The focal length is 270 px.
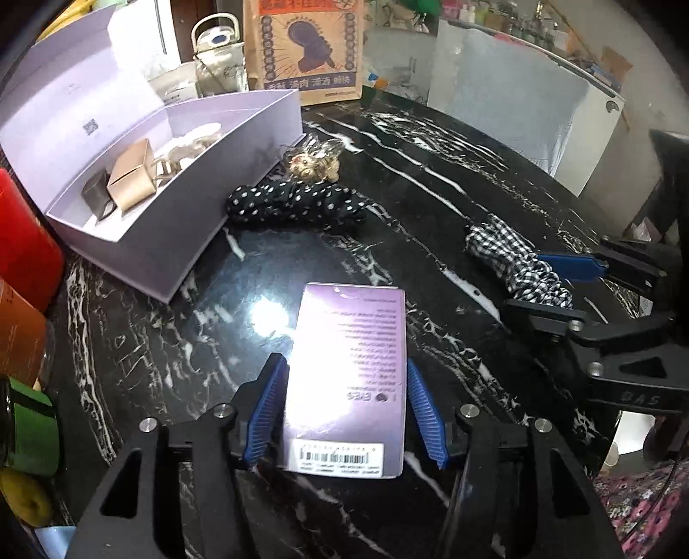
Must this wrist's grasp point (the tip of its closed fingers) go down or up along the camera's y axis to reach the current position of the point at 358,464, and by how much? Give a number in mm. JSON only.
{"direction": "down", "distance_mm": 33}

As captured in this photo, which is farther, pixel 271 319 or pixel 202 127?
pixel 202 127

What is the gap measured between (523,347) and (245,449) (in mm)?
152

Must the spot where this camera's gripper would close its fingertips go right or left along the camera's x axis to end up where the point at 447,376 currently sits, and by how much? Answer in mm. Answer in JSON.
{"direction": "right", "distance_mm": 54}

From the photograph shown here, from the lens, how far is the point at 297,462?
3.48 inches

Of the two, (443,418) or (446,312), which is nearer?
(443,418)

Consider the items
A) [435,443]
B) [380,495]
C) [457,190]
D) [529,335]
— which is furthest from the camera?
[457,190]

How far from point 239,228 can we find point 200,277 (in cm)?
4.7

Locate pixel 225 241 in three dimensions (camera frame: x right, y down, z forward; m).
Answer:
(-0.084, -0.035, 0.171)

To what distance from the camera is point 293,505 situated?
3.53 inches

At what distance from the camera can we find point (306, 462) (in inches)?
3.47

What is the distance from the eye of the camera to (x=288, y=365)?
4.99 inches

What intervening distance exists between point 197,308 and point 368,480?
13.3 centimetres

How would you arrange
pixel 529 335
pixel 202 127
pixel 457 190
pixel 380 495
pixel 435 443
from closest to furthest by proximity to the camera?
pixel 435 443 < pixel 380 495 < pixel 529 335 < pixel 457 190 < pixel 202 127

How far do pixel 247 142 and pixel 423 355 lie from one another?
193 mm

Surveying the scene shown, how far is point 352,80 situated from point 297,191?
282 millimetres

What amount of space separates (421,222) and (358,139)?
0.457 ft

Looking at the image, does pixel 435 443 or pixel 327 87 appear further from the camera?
pixel 327 87

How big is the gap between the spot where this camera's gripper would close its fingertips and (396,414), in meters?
0.042

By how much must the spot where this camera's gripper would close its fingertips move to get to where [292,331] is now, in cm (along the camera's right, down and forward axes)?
(-2.7, -1.4, 0.6)

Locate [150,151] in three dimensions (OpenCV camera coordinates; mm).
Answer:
(-228, -166, 217)

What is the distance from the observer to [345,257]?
0.534ft

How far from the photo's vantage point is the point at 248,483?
95 mm

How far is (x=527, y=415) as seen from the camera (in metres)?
0.108

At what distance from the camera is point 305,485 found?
0.314ft

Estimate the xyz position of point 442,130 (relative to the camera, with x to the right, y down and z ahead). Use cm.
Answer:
(12.6, -20.4, 27.5)

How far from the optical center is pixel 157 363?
0.406 feet
